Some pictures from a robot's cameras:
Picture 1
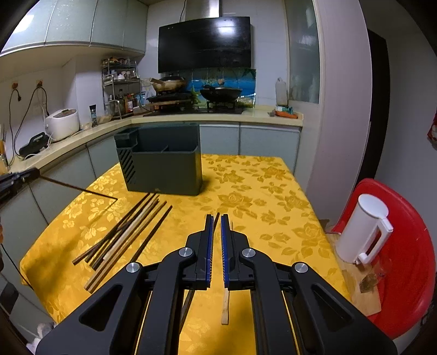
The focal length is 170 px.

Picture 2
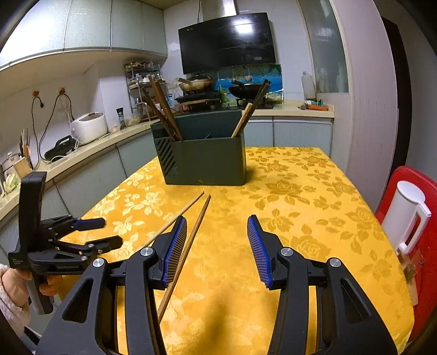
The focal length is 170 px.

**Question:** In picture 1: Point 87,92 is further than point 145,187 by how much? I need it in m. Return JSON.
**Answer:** {"answer_m": 0.505}

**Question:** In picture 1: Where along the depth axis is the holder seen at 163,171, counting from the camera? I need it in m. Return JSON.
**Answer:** {"answer_m": 0.375}

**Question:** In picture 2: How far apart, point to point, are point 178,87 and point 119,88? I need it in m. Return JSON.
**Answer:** {"answer_m": 0.617}

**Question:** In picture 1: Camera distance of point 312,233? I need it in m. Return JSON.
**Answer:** {"answer_m": 0.279}

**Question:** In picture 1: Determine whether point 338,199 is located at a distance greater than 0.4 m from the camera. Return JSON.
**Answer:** {"answer": true}

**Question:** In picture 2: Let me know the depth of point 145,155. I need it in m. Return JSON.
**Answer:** {"answer_m": 1.064}

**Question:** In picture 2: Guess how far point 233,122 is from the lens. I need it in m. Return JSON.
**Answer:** {"answer_m": 0.353}

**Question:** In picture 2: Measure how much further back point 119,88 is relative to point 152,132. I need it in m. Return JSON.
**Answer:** {"answer_m": 0.743}

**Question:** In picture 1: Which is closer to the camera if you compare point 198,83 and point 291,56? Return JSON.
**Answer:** {"answer": "point 291,56"}

